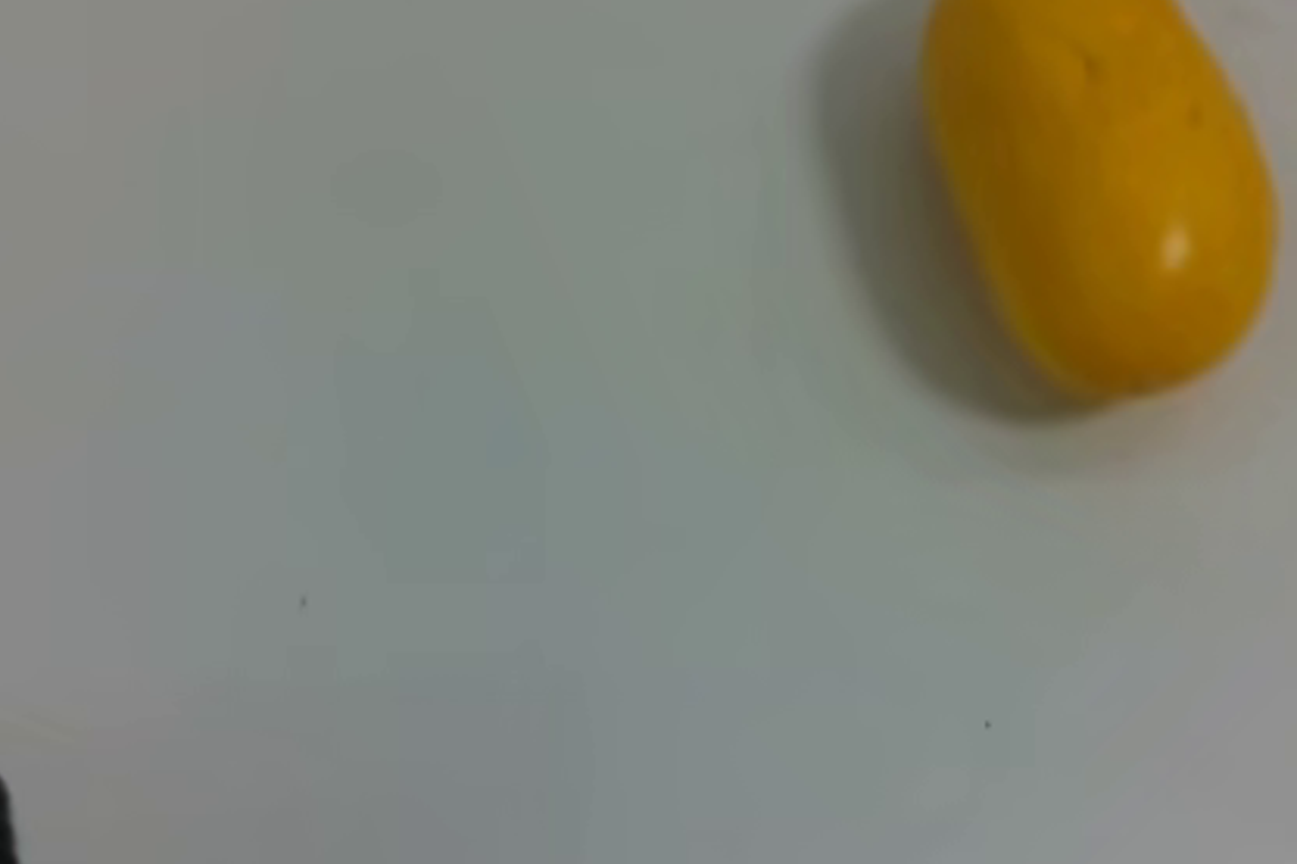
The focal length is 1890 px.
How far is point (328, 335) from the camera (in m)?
0.398
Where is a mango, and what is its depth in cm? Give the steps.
Pixel: (1105, 169)
Opposite edges: (959, 204), (1233, 91)
Apparent span = √((1233 - 959)² + (204 - 91)²) = 296 px
True span ≈ 5.7 cm
Depth = focal length · true span / apparent span = 1890 · 5.7 / 296 = 36.4 cm
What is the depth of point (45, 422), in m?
0.385
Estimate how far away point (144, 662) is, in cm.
36.1
